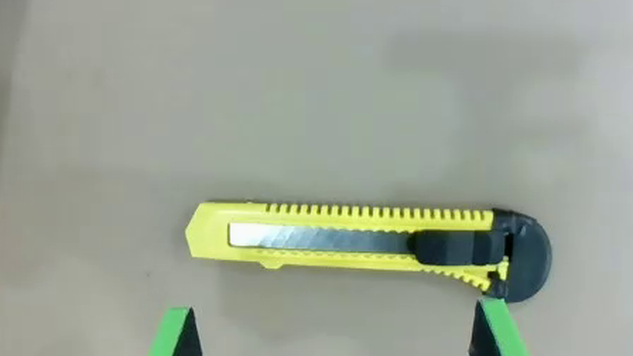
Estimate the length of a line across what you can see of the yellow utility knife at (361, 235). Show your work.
True span ~ 14.4 cm
Edges: (195, 212), (549, 261)
Span in the image = sqrt((549 - 195)**2 + (261 - 212)**2) = 357 px
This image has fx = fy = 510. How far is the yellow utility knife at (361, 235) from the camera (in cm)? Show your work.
Distance = focal length * true span / span in the image = 510 * 14.4 / 357 = 20.6 cm
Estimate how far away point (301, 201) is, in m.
0.20
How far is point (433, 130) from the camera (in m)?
0.20
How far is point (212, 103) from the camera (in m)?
0.20
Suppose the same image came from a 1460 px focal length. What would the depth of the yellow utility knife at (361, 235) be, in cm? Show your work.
Distance = focal length * true span / span in the image = 1460 * 14.4 / 357 = 58.9 cm
